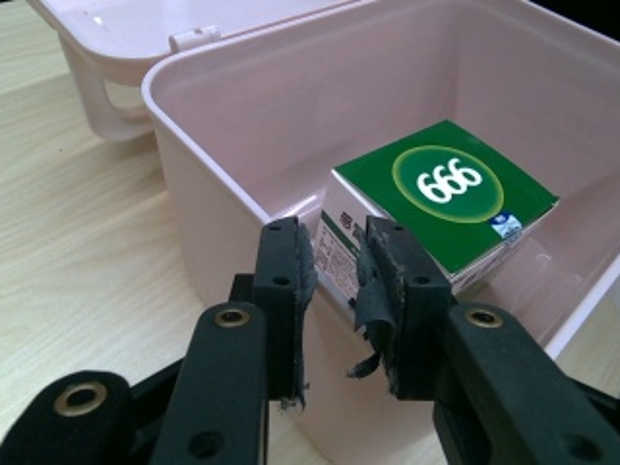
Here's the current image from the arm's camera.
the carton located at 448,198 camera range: 196 mm
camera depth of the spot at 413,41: 253 mm
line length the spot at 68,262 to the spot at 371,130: 206 mm
